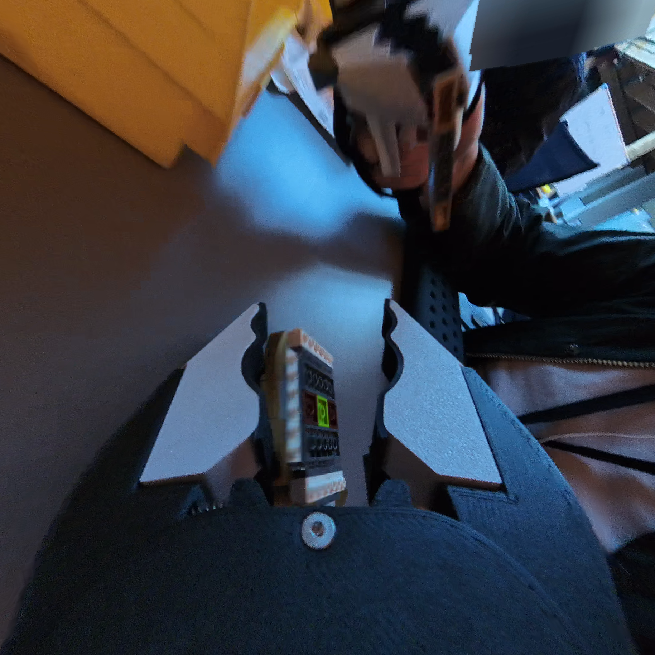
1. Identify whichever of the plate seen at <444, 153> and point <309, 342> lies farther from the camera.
point <309, 342>
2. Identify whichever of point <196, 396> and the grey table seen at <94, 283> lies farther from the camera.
the grey table seen at <94, 283>
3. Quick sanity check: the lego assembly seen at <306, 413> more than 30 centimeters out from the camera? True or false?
false
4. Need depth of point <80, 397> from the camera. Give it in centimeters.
approximately 10.8 centimeters
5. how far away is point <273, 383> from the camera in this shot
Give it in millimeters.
approximately 125 millimeters
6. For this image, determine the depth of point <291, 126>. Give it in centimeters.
approximately 27.6 centimeters
